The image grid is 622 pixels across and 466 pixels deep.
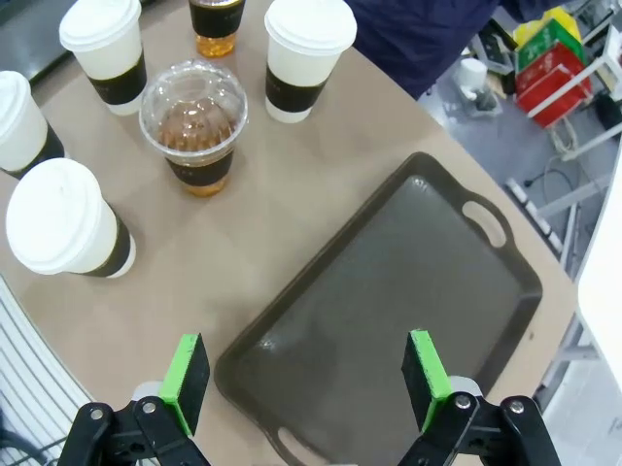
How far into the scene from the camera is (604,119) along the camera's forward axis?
6.977ft

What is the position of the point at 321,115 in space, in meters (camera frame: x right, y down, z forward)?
(0.013, -0.171, 0.454)

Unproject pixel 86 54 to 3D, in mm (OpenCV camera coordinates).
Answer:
(-219, -182, 257)

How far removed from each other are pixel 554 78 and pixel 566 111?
264mm

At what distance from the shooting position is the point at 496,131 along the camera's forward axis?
5.810 ft

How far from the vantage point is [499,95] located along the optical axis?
6.035ft

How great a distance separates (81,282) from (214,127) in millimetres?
252

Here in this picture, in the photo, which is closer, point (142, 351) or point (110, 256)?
point (110, 256)

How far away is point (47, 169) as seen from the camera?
0.207 metres

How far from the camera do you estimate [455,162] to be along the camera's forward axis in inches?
19.17

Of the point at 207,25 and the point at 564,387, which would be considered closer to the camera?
the point at 207,25

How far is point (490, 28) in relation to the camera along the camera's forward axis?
1.887 m

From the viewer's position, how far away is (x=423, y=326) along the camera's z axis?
1.371 ft

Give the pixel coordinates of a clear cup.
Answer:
[194,122]

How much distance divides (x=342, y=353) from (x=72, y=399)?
0.432 m

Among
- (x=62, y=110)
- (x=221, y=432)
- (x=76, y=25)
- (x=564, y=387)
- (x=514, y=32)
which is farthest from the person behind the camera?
(x=514, y=32)

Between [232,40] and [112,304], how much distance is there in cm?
37.3

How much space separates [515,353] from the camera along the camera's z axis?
0.414m
